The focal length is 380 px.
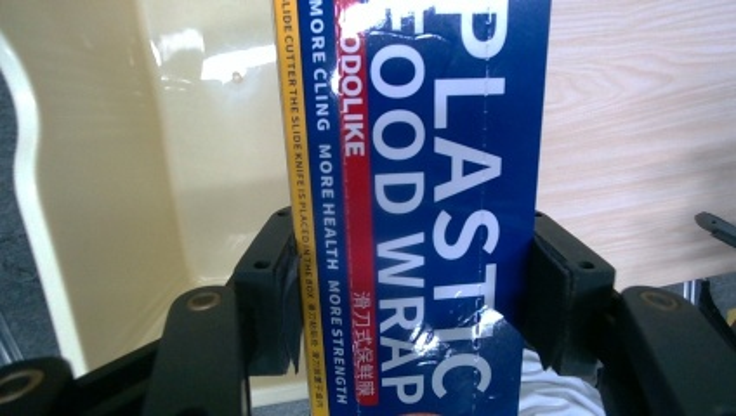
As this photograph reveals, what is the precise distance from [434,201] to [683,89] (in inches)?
18.22

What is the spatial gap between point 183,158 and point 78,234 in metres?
0.14

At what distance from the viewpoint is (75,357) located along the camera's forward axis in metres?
0.20

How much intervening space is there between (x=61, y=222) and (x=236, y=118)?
0.540 ft

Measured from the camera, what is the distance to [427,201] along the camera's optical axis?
0.08 metres

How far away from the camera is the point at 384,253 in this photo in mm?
82

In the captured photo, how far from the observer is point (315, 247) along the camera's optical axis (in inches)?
3.21

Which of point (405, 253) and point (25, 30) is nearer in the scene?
point (405, 253)

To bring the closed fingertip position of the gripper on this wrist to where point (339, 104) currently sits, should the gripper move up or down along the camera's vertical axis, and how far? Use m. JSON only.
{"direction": "up", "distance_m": 0.028}

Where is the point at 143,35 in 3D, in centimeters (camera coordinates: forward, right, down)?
(30.2, -18.2, -14.0)

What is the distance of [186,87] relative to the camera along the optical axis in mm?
317

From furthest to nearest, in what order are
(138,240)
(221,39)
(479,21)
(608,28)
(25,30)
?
(608,28) > (221,39) > (138,240) > (25,30) > (479,21)

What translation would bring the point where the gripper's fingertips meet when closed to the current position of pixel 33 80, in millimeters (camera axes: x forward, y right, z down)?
(76, -179, -72)

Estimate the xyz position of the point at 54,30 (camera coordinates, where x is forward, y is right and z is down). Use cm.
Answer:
(20.9, -17.5, -9.9)

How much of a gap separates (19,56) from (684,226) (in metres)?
0.60

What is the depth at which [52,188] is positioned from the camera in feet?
0.64

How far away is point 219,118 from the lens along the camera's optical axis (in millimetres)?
327

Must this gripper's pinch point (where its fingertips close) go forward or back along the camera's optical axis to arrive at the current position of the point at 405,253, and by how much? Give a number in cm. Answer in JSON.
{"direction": "back", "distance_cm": 3.1}

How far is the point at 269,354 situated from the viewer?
0.07 metres

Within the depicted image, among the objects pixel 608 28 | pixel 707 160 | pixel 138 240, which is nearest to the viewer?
pixel 138 240

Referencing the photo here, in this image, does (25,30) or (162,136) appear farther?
(162,136)

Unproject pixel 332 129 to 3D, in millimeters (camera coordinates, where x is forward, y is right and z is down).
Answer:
(75, -7, -16)

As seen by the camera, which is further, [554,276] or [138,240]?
[138,240]

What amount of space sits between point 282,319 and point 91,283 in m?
0.20

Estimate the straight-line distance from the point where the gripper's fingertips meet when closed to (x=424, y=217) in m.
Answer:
0.03

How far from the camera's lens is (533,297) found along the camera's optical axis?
84 mm

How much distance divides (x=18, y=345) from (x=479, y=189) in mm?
1372
